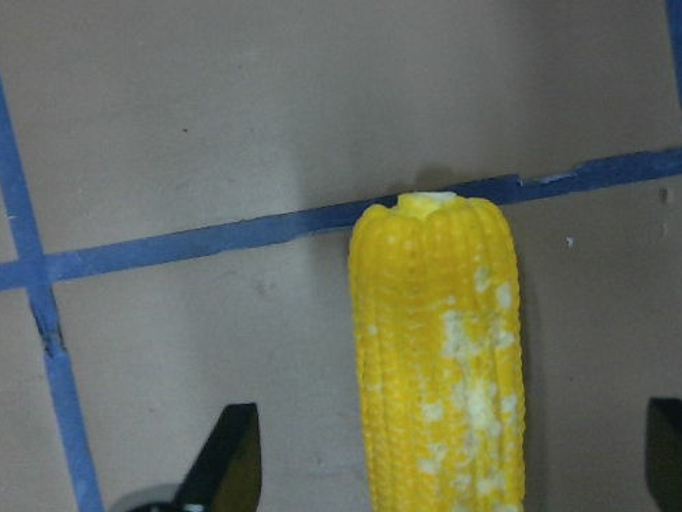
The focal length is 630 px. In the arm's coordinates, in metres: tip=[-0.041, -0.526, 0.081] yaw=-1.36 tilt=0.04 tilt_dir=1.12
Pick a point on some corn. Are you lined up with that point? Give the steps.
Corn: pixel (432, 260)
Where the gripper would land: (446, 392)
Offset right in the picture ≈ -0.004 m
Offset up in the picture ≈ 0.036 m
Picture right, in the arm's axes = (cos(yaw), sin(yaw)) = (cos(-1.36), sin(-1.36)) = (0.209, -0.978)
Picture up, in the arm's axes = (-sin(yaw), cos(yaw)) = (0.978, 0.209)
Move = offset right · picture right + offset up · picture up = -0.004 · (0.209, -0.978) + 0.036 · (0.978, 0.209) = (0.034, 0.011) m
Target = tip + move = (-0.041, -0.526) + (0.034, 0.011) = (-0.007, -0.515) m
Distance to move = √(0.034² + 0.011²) = 0.036 m
Lined up (within 0.02 m)? 0.036 ≥ 0.02, so no
